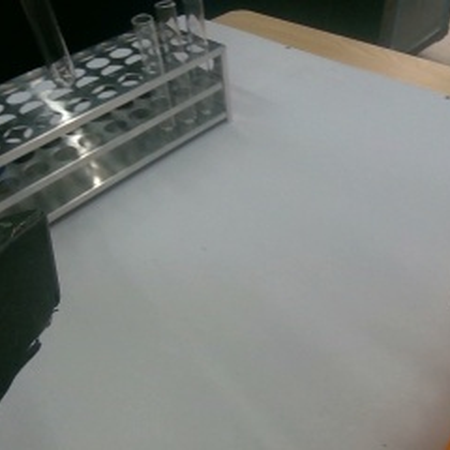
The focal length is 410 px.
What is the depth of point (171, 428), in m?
0.203
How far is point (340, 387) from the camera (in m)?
0.210
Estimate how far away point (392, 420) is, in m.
0.196
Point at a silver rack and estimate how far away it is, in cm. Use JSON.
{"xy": [34, 145], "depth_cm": 26.9}
